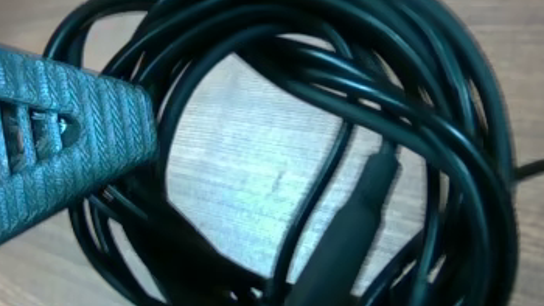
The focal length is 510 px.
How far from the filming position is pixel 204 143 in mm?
334

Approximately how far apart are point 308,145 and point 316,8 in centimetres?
19.8

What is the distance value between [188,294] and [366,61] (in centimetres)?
5.9

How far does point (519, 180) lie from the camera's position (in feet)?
0.72

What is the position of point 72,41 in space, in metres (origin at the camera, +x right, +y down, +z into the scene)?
(-0.045, -0.025, 0.115)

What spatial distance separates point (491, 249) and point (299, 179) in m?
0.20

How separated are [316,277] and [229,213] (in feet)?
0.70

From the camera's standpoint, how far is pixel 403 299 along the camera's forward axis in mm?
94

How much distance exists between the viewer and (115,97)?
3.92 inches

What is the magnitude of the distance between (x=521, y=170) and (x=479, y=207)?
15.5 cm

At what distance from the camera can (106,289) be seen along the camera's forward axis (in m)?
0.32

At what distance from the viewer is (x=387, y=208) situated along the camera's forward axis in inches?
9.72

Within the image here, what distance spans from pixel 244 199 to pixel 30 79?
210 millimetres

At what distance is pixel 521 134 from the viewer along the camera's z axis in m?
0.23

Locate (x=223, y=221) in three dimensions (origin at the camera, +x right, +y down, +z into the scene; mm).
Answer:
(-29, 41, 298)

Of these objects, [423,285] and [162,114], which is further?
[162,114]

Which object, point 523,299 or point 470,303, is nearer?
point 470,303

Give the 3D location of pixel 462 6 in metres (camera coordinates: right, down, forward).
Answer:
(0.102, -0.078, 0.276)

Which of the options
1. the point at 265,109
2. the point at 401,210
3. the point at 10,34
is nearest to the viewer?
the point at 401,210

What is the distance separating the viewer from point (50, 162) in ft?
0.30

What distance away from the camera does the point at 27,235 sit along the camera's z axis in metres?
0.40

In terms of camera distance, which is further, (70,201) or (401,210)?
(401,210)

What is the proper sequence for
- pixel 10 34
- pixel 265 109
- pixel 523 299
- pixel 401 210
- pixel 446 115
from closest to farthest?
pixel 446 115
pixel 523 299
pixel 401 210
pixel 265 109
pixel 10 34
